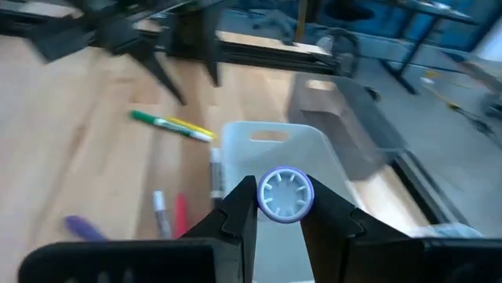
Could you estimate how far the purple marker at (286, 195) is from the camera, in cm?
Close to 8.7 cm.
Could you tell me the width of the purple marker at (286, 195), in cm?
Just about 1.9 cm.
